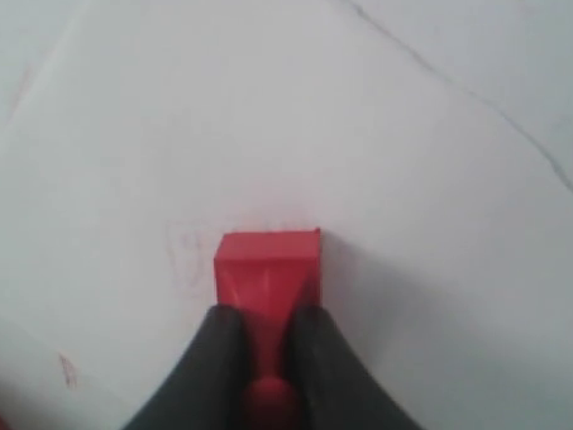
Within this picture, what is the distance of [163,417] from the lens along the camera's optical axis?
0.081 metres

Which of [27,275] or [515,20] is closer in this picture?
[515,20]

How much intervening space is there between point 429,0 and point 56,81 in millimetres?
76

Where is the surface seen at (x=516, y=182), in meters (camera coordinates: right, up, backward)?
(0.046, 0.006, -0.128)

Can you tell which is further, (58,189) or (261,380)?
(58,189)

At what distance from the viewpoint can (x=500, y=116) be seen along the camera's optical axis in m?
0.124

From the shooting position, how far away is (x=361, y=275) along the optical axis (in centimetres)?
13.8

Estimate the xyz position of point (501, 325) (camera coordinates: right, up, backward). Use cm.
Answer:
(4.7, -2.4, -14.0)

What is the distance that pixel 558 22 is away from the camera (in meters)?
0.117

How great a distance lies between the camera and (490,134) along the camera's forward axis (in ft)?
0.410

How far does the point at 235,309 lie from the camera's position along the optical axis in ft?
0.376

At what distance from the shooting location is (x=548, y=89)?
12.1 centimetres

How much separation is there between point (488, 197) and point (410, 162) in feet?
0.058

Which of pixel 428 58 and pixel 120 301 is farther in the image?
pixel 120 301

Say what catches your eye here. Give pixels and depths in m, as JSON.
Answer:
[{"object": "red stamp", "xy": [267, 272], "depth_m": 0.118}, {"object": "white paper", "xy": [224, 125], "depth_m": 0.128}]

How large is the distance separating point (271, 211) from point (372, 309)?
0.032 m

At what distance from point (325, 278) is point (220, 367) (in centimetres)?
5.0

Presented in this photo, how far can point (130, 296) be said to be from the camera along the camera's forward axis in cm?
14.5
